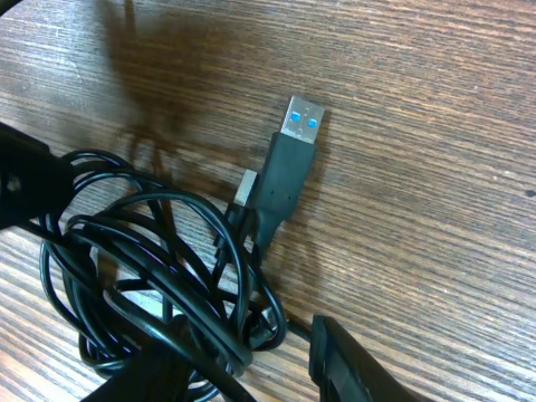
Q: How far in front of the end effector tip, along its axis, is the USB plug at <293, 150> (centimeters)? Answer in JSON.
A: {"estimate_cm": 4}
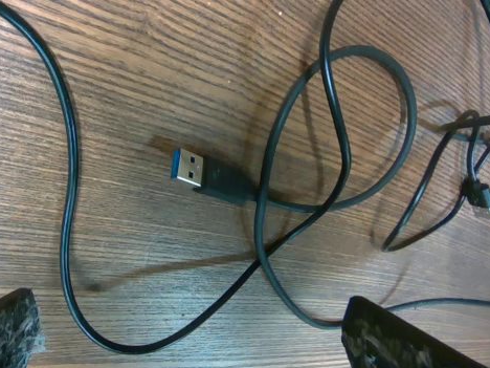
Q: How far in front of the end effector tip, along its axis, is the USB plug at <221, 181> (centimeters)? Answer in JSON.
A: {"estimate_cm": 6}
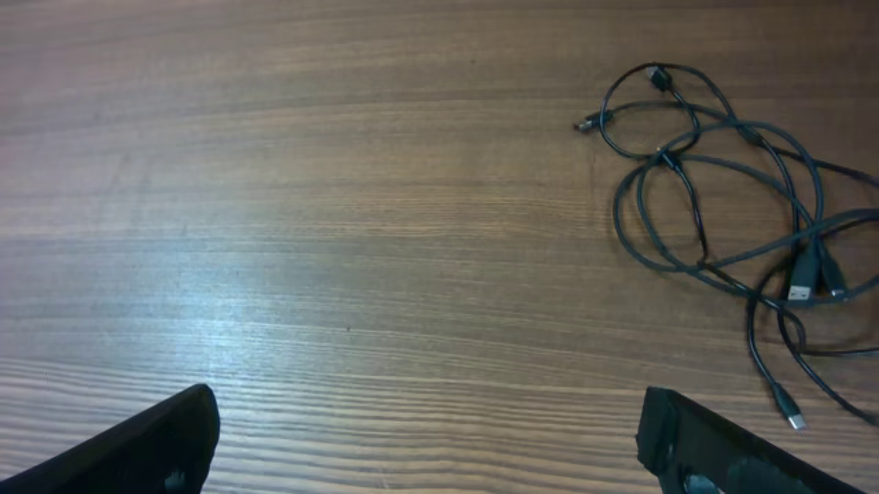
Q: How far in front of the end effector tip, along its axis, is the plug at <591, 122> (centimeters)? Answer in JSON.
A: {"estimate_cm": 33}
